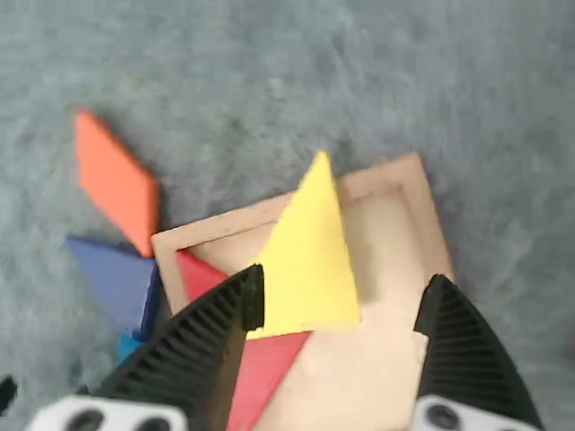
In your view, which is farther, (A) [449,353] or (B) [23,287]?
(B) [23,287]

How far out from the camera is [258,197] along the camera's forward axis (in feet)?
0.61

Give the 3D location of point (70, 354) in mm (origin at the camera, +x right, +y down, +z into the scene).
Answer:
(-114, 70, 205)

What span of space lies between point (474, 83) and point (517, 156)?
0.03 meters

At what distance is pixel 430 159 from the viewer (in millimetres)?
171

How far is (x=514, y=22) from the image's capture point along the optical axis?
161 mm

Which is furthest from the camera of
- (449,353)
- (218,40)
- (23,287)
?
(23,287)

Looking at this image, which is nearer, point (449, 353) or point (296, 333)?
point (449, 353)

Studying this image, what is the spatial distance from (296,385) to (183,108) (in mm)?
138

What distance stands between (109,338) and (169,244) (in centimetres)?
6.1

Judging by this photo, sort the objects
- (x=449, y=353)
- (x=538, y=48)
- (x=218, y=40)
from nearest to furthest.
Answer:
(x=449, y=353)
(x=538, y=48)
(x=218, y=40)

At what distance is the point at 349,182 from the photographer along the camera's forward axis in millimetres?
171

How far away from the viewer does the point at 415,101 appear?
170mm

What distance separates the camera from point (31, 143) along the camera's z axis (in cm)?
20.5

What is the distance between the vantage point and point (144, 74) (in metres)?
0.19

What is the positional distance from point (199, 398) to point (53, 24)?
0.20 meters

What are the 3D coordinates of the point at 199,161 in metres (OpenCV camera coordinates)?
(-0.045, -0.026, 0.189)

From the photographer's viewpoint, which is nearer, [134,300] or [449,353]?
[449,353]

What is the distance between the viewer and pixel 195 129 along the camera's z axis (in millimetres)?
189

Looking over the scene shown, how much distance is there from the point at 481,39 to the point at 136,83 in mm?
153

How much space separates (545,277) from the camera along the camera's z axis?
0.17 m

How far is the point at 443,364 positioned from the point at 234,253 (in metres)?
0.11

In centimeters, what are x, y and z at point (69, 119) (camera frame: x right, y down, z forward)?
(-11.2, -4.7, 20.1)
